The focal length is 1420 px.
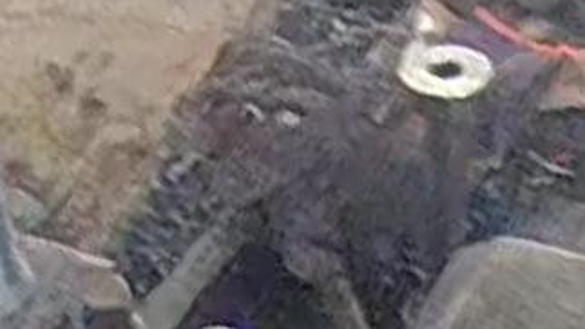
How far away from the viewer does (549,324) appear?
59.7 centimetres

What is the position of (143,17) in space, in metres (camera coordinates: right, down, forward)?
(-0.261, -0.259, 2.513)

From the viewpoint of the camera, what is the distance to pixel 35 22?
8.394 ft

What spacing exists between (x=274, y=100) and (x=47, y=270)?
175mm

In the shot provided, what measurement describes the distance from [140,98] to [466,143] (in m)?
1.603

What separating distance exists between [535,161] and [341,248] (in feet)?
0.413

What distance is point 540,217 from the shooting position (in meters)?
0.828

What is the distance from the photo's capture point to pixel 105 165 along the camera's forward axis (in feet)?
6.992

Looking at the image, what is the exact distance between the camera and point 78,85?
2.353 metres

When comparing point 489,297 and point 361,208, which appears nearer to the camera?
point 489,297

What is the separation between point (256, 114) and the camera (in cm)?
87.1

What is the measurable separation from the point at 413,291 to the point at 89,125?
56.67 inches

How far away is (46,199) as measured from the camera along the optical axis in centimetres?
214.0

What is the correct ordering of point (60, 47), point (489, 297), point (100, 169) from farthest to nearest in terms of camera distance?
point (60, 47) → point (100, 169) → point (489, 297)

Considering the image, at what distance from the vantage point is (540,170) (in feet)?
2.744

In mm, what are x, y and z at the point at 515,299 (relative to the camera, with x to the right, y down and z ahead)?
(96, 58, 612)

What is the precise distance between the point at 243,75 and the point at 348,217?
13.1 cm

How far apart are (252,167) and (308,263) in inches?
2.63

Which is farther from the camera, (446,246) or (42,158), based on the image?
(42,158)

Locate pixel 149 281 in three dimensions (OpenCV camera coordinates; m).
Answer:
(-0.084, 0.069, 0.840)

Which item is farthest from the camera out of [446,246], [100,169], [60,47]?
[60,47]

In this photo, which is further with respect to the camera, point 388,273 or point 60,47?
point 60,47

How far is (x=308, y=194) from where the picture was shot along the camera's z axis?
0.831 m
